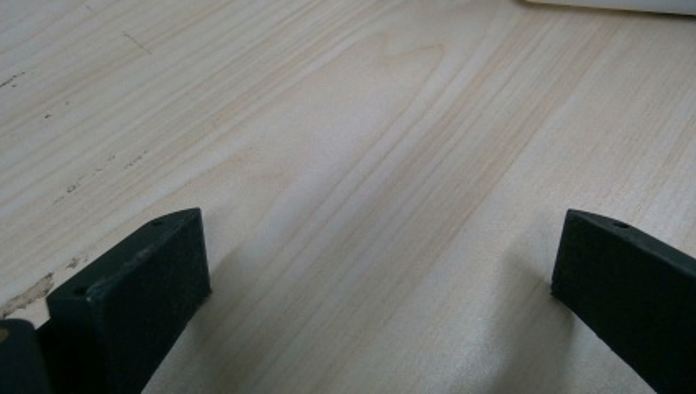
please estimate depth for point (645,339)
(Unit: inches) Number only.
2.5

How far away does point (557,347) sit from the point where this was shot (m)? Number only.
0.089

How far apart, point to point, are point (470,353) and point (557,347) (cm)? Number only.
2.2

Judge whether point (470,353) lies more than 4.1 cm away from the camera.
yes

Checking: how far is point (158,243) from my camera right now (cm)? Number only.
6.7

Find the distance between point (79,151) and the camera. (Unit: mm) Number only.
115

